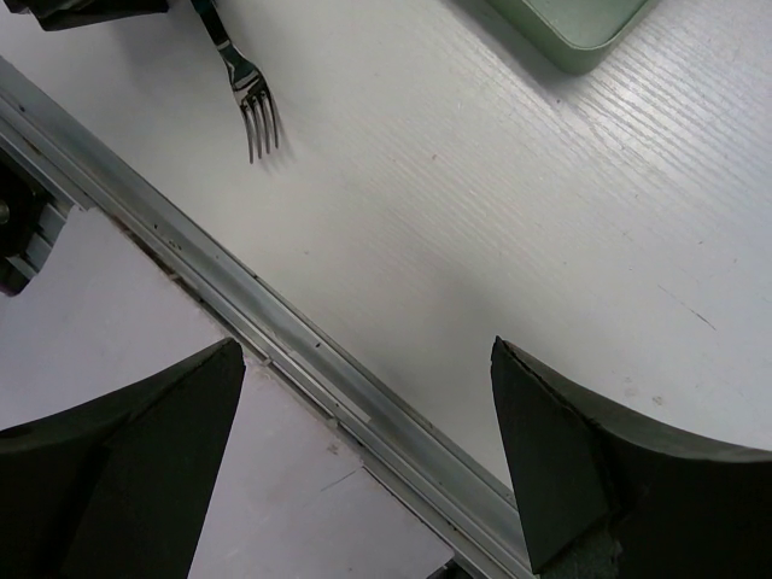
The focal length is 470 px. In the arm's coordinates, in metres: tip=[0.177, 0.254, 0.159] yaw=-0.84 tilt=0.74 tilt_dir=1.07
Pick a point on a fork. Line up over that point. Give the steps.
Fork: pixel (256, 101)
Spot straight below the gripper: (446, 278)
Gap right in the picture ≈ -0.123 m
Gap up in the picture ≈ 0.106 m
Picture right, in the arm's axes = (cos(yaw), sin(yaw)) = (cos(-0.84), sin(-0.84)) = (0.667, -0.745)
Picture up, in the arm's axes = (-sin(yaw), cos(yaw)) = (0.745, 0.667)
Move = gap right * picture right + gap up * picture up = -0.123 * (0.667, -0.745) + 0.106 * (0.745, 0.667) = (-0.003, 0.162) m
New position = tip + move = (0.177, 0.254) + (-0.003, 0.162) = (0.174, 0.416) m
Length of the move = sqrt((-0.003)^2 + 0.162^2) = 0.162 m
Already lined up (within 0.02 m)? 0.162 >= 0.02, so no
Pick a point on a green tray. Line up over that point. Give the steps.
Green tray: pixel (559, 36)
Spot straight below the gripper: (446, 278)
Gap right in the picture ≈ 0.054 m
Gap up in the picture ≈ 0.117 m
Picture right, in the arm's axes = (cos(yaw), sin(yaw)) = (cos(-0.84), sin(-0.84)) = (0.667, -0.745)
Picture up, in the arm's axes = (-sin(yaw), cos(yaw)) = (0.745, 0.667)
Move = gap right * picture right + gap up * picture up = 0.054 * (0.667, -0.745) + 0.117 * (0.745, 0.667) = (0.123, 0.038) m
New position = tip + move = (0.177, 0.254) + (0.123, 0.038) = (0.300, 0.292) m
Length of the move = sqrt(0.123^2 + 0.038^2) = 0.129 m
Already lined up (within 0.02 m)? 0.129 >= 0.02, so no
